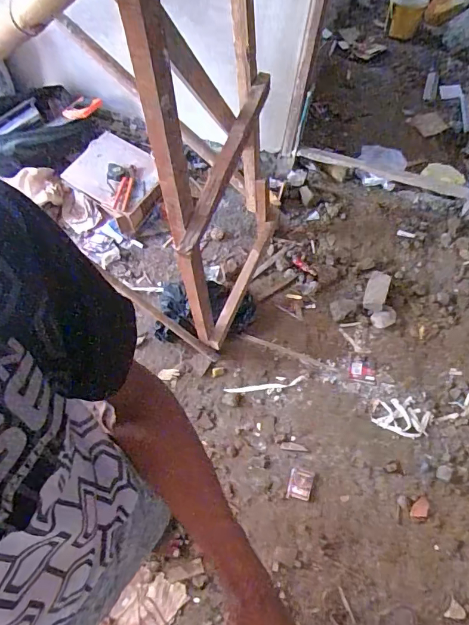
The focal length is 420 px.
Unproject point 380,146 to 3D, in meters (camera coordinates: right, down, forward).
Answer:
(0.686, -0.782, 1.995)

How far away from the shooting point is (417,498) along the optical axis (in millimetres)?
1340

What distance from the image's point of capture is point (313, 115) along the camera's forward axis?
2046 mm

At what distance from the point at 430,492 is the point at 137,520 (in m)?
1.183

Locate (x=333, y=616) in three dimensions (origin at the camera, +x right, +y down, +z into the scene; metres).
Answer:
(0.277, 0.853, 1.188)

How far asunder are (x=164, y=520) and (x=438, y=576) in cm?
112.4

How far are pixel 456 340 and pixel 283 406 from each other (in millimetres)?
679

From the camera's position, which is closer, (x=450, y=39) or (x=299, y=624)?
(x=299, y=624)

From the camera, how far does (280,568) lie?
1.241 meters

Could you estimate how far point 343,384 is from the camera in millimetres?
1490

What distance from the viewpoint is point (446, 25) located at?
2056 millimetres

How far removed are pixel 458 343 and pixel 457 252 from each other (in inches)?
15.92

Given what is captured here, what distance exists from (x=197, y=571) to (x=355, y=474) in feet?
1.864

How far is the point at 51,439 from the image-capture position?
0.275 meters

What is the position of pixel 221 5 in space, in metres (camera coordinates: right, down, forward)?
(-0.040, -0.961, 1.326)

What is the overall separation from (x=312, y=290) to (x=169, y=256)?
58.0cm

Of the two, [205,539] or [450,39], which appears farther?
[450,39]

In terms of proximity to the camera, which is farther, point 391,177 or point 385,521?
point 391,177

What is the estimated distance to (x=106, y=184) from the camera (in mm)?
1672

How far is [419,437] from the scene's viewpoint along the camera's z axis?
55.77 inches

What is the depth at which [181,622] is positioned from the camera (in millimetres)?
1184

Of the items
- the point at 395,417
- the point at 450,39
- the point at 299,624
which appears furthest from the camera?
the point at 450,39

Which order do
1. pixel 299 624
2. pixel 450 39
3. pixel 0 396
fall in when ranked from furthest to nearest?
pixel 450 39 > pixel 299 624 > pixel 0 396
